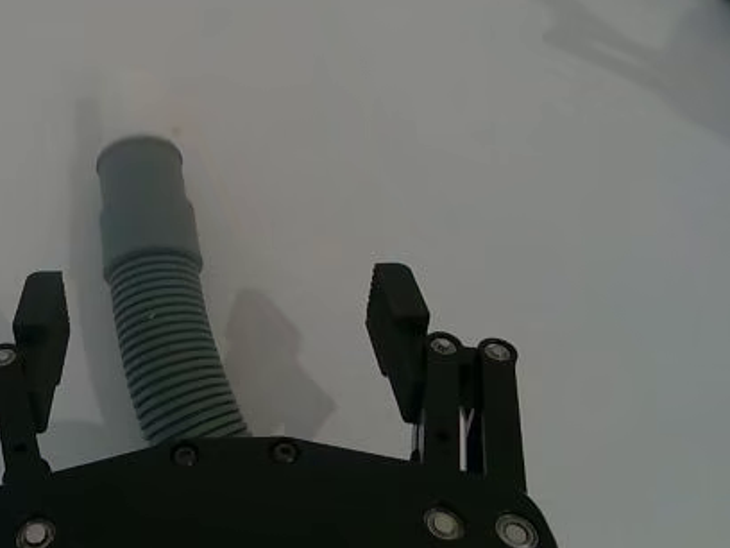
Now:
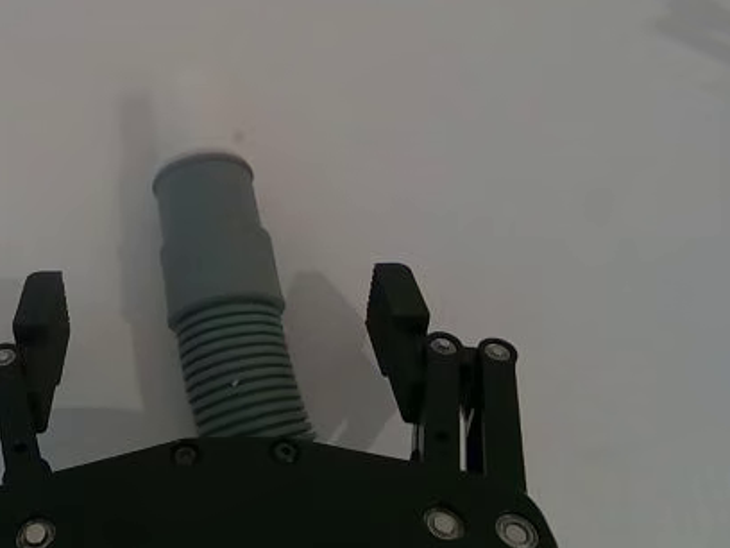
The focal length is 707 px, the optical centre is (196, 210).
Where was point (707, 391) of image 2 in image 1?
[577, 346]
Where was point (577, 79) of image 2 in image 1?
[473, 85]
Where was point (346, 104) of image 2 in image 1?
[267, 107]
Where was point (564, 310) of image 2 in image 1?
[453, 278]
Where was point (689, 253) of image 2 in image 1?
[567, 230]
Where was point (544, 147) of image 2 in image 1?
[442, 142]
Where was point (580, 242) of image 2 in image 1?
[470, 221]
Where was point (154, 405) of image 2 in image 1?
[93, 357]
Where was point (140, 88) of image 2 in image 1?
[89, 94]
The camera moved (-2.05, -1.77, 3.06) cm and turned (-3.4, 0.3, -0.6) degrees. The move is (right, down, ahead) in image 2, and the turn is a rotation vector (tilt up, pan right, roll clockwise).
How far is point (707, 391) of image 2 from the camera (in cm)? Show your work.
In image 1: (577, 346)
Lens distortion: too large to triangulate
Estimated depth ≈ 18.2 cm
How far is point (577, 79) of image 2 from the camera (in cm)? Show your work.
In image 1: (473, 85)
Lens distortion: small
With the camera's turn undone = (473, 85) rotated by (3.4, -0.3, 0.6) degrees = (474, 44)
Parallax in x = 474 - 577 = -103 px
Pixels from centre = 474 - 196 = 278 px
Depth = (focal length × move right - pixels from centre × move ahead) / parallax = (707 × (-2.05) - 278 × 3.06) / (-103) = (-1449.35 - 850.68) / (-103) = -2300.03 / (-103) = 22.3 cm
